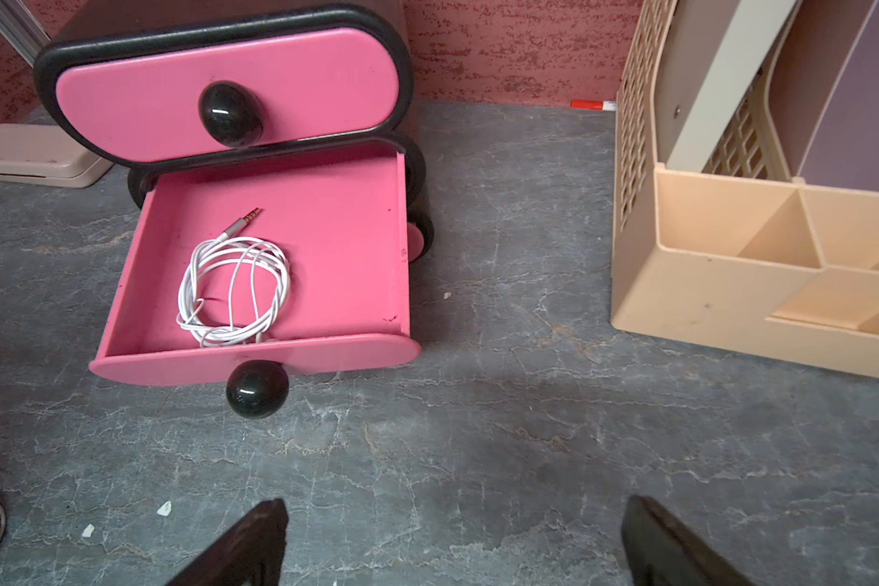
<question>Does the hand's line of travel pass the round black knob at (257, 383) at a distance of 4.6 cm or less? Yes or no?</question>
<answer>No</answer>
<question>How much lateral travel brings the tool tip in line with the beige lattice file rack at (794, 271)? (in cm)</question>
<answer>18.5 cm to the right</answer>
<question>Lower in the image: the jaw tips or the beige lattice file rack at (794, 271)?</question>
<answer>The jaw tips</answer>
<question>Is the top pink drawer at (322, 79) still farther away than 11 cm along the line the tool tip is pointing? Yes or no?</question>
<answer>Yes</answer>
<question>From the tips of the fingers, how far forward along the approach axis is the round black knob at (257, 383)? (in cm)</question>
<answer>9.0 cm</answer>
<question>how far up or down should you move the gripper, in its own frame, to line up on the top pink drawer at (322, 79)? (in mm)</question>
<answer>107 mm up</answer>
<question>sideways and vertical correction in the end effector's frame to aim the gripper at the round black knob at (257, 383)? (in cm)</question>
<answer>10.0 cm to the left and 2.6 cm down</answer>
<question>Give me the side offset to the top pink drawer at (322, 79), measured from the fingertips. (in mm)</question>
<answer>71 mm to the left</answer>
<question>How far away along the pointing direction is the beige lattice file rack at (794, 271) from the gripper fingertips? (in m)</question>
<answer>0.122 m</answer>
